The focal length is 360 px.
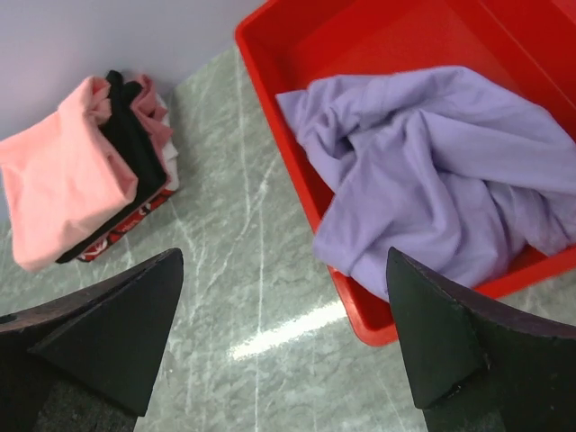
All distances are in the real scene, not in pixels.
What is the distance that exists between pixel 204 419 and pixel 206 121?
0.426 m

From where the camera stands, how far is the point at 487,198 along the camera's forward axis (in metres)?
0.319

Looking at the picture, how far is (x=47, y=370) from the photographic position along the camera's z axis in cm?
6.9

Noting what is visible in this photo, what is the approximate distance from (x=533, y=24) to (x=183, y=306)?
0.525 m

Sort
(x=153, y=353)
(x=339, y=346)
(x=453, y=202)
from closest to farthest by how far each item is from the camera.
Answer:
(x=153, y=353)
(x=453, y=202)
(x=339, y=346)

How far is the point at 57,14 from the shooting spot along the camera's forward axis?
0.457 metres

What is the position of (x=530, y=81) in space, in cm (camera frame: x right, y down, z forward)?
(24.6, -13.9, 36.6)

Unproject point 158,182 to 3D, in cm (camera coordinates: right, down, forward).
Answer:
(-19.2, -4.5, 49.6)

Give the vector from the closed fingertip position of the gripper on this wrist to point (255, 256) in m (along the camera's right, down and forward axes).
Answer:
(-0.047, 0.036, 0.316)

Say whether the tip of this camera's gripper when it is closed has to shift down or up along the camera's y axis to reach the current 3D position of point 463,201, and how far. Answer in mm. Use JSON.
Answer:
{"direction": "up", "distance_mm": 30}

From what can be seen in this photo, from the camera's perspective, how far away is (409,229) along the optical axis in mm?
300

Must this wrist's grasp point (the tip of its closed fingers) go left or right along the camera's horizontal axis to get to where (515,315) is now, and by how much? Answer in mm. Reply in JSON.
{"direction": "right", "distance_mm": 56}

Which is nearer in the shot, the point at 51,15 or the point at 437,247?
the point at 437,247

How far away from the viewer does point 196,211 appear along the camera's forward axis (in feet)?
1.736

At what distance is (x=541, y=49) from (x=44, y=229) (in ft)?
2.149

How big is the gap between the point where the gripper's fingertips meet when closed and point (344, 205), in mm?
173

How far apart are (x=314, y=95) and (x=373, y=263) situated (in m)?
0.225

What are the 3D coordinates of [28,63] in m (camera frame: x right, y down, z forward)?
(-0.383, -0.216, 0.501)

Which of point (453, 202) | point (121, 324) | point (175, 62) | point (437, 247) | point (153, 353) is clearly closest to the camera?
point (121, 324)

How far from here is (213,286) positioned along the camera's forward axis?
48.3 cm

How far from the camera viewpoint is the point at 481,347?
0.238 feet

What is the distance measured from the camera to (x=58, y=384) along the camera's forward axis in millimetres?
72

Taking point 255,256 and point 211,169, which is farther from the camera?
point 211,169

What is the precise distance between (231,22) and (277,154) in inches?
9.34

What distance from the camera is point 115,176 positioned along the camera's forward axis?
46.0 cm

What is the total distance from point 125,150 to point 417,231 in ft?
1.333
